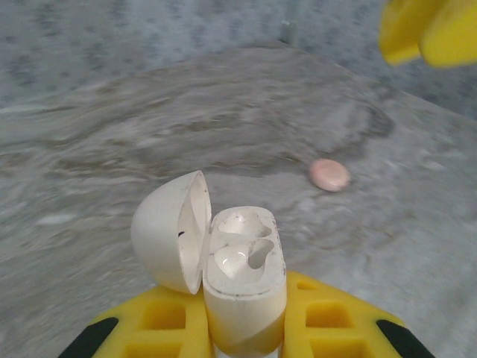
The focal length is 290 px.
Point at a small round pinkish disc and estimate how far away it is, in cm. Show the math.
Location: (329, 174)
Edges: (310, 165), (348, 184)
Span in pixels = sqrt((348 - 310)^2 + (184 - 165)^2) = 42 px
Actual span ≈ 5.3 cm
Depth = focal length * actual span / span in pixels = 290 * 5.3 / 42 = 36.6 cm
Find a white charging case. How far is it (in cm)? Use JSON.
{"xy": [243, 277], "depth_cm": 7.1}
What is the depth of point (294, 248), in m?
0.30
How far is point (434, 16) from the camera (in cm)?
15.5
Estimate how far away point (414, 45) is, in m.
0.16
